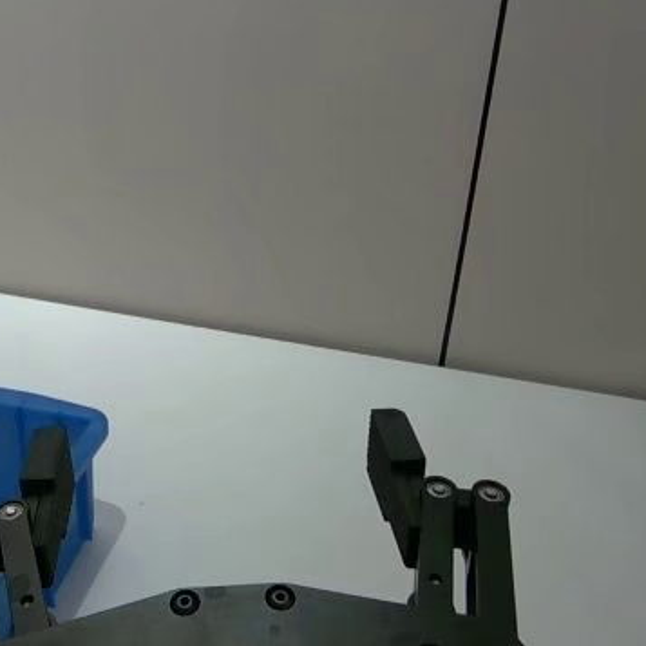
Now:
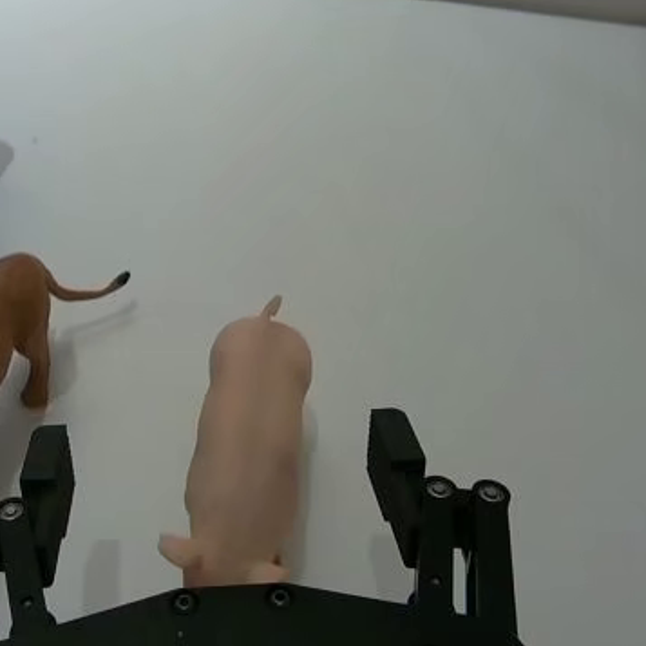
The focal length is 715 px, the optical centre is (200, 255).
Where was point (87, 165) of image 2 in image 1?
[188, 530]
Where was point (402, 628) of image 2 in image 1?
on the gripper
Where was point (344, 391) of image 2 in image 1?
out of view
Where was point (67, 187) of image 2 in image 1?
[174, 552]
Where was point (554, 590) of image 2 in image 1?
out of view
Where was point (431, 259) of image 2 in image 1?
hidden
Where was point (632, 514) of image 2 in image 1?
out of view
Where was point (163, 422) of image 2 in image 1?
out of view
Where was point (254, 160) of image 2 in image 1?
[326, 528]
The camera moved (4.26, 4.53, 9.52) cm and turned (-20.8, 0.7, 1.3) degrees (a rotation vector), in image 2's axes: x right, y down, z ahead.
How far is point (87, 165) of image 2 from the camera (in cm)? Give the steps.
Same point in image 1: (188, 530)
Lens distortion: small
Without the rotation = (188, 530) rotated by (20.8, -0.7, -1.3) degrees = (183, 258)
Shift in x = 183 - 87 = 96 px
Pixels from centre = 183 - 200 = -17 px
Depth = (focal length * move right - pixels from centre * move ahead) / shift = (715 * 4.26 - (-17) * 9.52) / 96 = (3045.9 - (-161.84)) / 96 = 3207.74 / 96 = 33.4 cm
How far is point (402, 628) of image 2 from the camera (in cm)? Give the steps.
Same point in image 1: it moves with the camera, so can't triangulate
Estimated depth ≈ 10.5 cm
